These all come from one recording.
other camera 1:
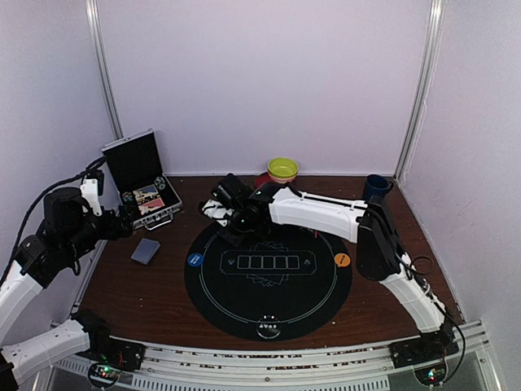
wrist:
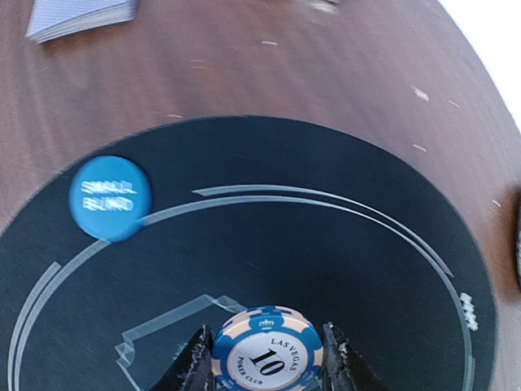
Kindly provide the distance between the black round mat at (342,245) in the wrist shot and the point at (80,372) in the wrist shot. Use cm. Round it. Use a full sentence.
The Euclidean distance from the black round mat at (342,245) in the wrist shot to the point at (80,372) in the wrist shot measures 19 cm.
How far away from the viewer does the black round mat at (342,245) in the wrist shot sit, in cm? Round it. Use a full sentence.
Measured from the camera, the black round mat at (342,245) in the wrist shot is 17 cm away.
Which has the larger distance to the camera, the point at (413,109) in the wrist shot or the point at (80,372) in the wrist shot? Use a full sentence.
Comparing how far the point at (413,109) in the wrist shot and the point at (80,372) in the wrist shot are from the camera, the farther is the point at (413,109) in the wrist shot.
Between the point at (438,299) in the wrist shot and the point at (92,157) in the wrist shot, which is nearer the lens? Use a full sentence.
Looking at the point at (92,157) in the wrist shot and the point at (438,299) in the wrist shot, what sits nearer the lens is the point at (92,157) in the wrist shot.
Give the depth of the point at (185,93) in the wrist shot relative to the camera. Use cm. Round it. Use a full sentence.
The depth at the point at (185,93) in the wrist shot is 17 cm.
